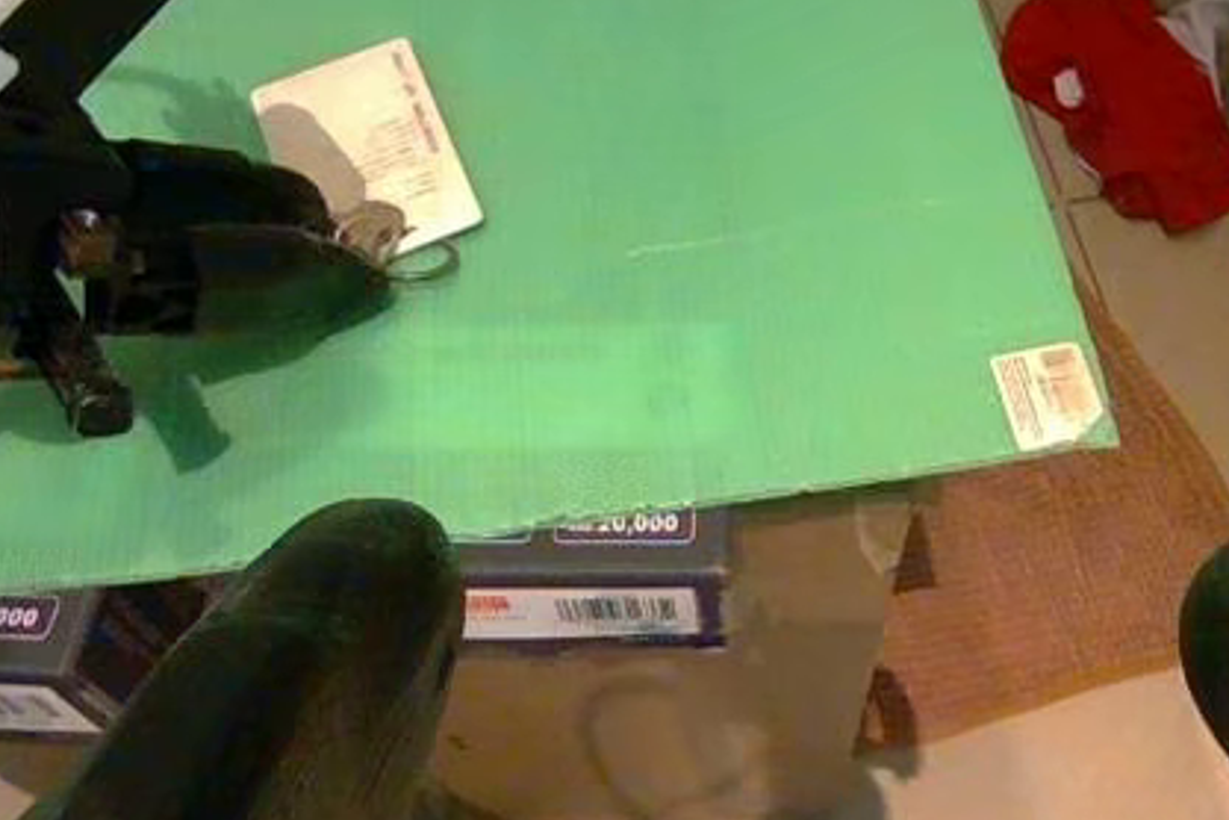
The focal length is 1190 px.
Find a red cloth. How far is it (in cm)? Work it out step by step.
Position in the image: (1133, 89)
Opposite edges: (1070, 149), (1193, 57)
Size in the image = sqrt((1193 - 1070)**2 + (149 - 57)**2) = 154 px
Real size ~ 12.3 cm
Distance from the camera = focal length * real size / size in the image = 1190 * 12.3 / 154 = 95.0 cm
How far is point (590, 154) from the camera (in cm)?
34.3
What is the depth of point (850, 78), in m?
0.355
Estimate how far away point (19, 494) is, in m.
0.298
